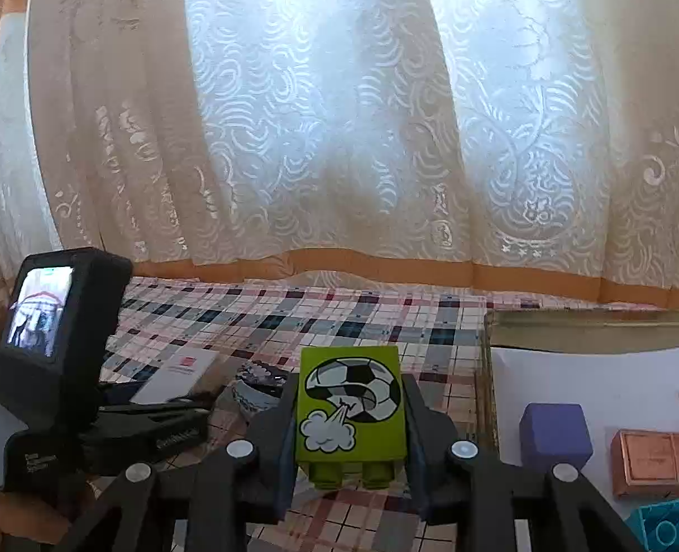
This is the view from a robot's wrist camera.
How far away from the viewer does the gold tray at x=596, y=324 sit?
0.209m or so.
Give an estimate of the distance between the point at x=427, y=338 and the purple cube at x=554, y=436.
Roughly 0.153m.
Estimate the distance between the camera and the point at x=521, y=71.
About 0.226m from the camera.
